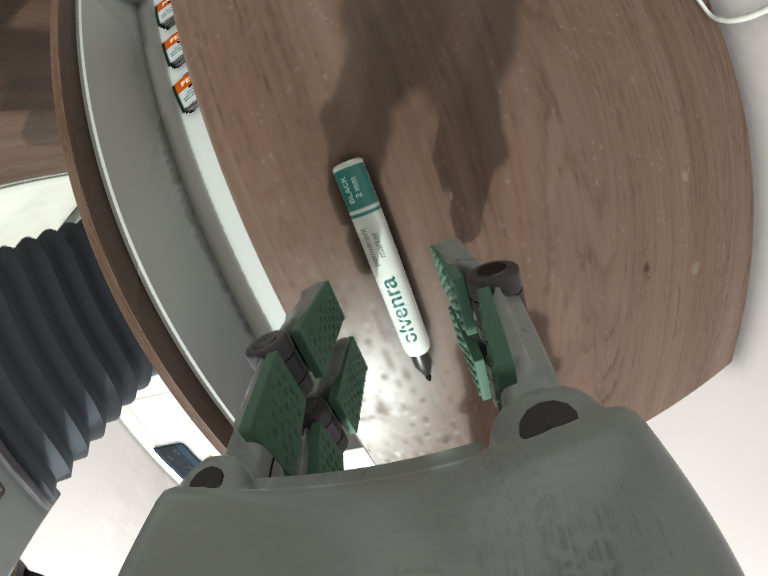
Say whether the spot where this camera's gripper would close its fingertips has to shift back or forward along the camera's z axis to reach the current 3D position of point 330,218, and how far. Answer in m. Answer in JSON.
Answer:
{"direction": "forward", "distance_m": 0.044}

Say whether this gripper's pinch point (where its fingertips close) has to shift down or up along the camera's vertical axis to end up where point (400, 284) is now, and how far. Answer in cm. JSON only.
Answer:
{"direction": "up", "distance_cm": 1.9}

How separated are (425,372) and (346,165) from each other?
0.430 feet

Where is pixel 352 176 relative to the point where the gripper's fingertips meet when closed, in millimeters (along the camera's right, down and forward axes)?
(-21, -72, 20)

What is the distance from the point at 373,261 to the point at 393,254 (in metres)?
0.011

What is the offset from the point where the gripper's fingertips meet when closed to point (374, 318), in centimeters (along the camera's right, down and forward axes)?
(-1.1, 0.2, 6.5)

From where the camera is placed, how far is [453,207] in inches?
6.59

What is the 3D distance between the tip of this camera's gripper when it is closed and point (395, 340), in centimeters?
7.2

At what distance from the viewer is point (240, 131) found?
0.502 ft

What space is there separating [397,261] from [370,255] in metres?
0.015

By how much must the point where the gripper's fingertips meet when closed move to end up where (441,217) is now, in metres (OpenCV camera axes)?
(0.027, -0.057, 0.042)

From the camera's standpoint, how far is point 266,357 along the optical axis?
85mm

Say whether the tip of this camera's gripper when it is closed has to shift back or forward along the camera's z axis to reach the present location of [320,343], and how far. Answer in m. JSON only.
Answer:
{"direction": "back", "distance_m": 0.019}

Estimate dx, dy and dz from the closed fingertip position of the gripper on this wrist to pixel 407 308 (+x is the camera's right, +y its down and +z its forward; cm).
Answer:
(0.8, -0.6, 4.5)

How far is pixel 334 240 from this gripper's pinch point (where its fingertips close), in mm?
74

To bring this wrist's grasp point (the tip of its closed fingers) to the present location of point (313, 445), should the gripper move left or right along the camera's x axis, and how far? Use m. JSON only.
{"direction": "left", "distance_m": 0.027}

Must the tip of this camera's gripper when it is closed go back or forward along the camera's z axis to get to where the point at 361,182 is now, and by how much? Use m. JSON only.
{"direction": "forward", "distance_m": 0.022}

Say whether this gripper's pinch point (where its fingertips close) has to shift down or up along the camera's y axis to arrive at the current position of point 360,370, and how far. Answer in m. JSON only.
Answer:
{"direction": "down", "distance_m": 0.021}

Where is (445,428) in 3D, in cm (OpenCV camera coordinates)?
(4.9, 11.1, 22.7)

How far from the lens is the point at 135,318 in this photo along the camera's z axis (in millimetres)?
231
